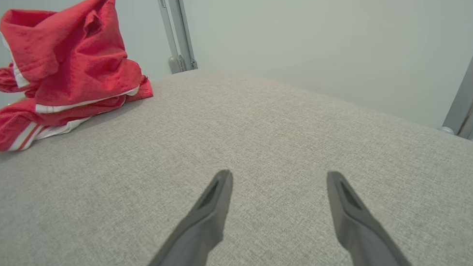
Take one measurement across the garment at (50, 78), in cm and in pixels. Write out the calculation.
Real size ~ 16.0 cm
Edge pixels: (23, 10), (71, 130)
Size in pixels = sqrt((71 - 23)**2 + (130 - 10)**2) = 129 px
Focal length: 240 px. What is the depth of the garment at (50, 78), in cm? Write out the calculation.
Depth = focal length * real size / size in pixels = 240 * 16.0 / 129 = 29.8 cm
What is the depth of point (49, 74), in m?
0.263
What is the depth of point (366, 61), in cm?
57.8
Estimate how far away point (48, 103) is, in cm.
27.9
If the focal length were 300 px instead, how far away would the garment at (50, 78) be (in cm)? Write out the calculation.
Depth = focal length * real size / size in pixels = 300 * 16.0 / 129 = 37.2 cm
